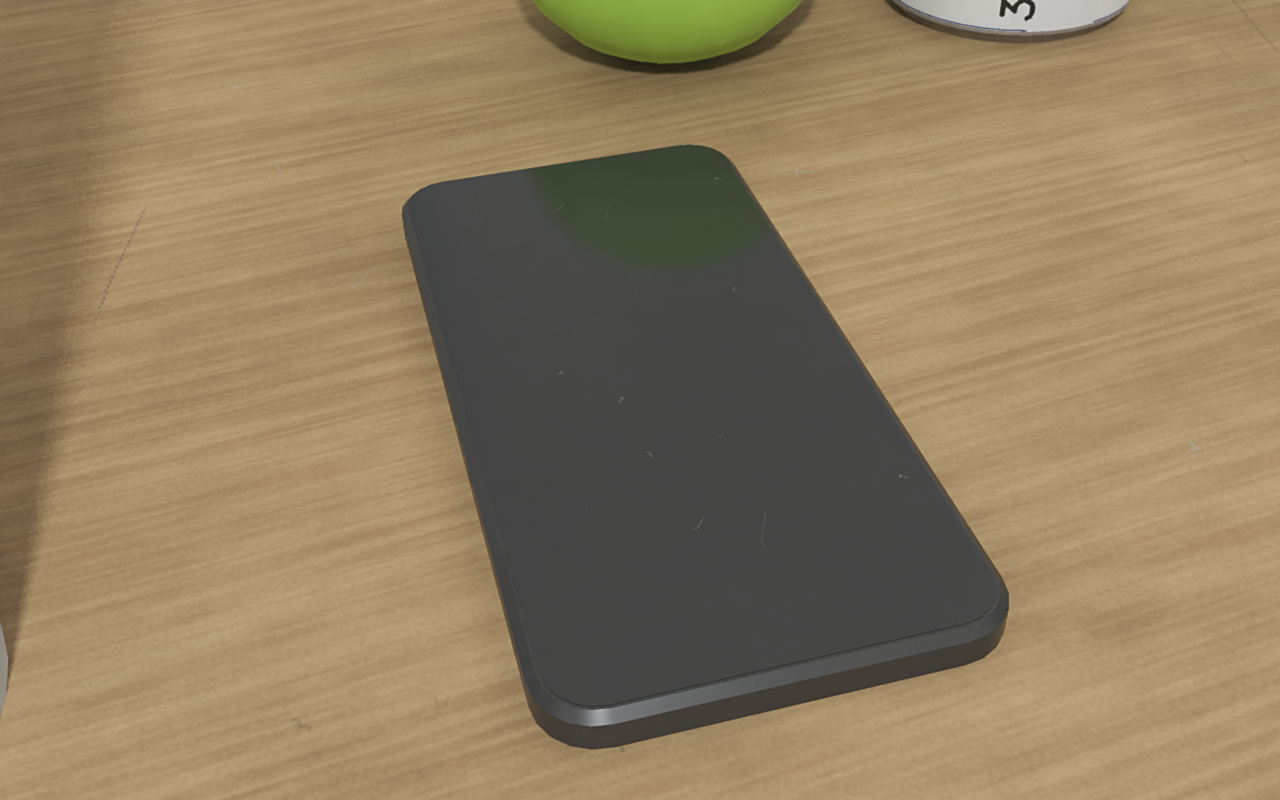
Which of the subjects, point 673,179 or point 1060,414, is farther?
point 673,179

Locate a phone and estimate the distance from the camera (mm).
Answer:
[681, 454], 231 mm

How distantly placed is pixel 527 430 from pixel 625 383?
20 mm

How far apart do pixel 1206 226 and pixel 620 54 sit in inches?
5.50

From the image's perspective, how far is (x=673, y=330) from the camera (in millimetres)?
257

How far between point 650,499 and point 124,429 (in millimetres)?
98

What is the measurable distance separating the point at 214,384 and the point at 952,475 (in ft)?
0.437

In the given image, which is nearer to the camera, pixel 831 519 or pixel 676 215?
pixel 831 519

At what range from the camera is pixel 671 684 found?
19.4 centimetres

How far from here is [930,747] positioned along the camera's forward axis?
19.5cm

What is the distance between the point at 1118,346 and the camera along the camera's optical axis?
264 mm

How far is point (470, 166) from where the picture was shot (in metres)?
0.322

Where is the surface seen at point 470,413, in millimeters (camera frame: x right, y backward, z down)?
(-29, -241, 2)

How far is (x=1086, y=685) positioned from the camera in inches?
7.98

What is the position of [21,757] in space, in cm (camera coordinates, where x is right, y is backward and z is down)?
(-8.5, -19.7, 4.9)

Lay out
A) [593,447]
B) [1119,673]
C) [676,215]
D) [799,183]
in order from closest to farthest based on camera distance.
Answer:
[1119,673] → [593,447] → [676,215] → [799,183]

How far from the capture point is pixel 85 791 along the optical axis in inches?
7.59

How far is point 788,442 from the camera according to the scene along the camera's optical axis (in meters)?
0.233
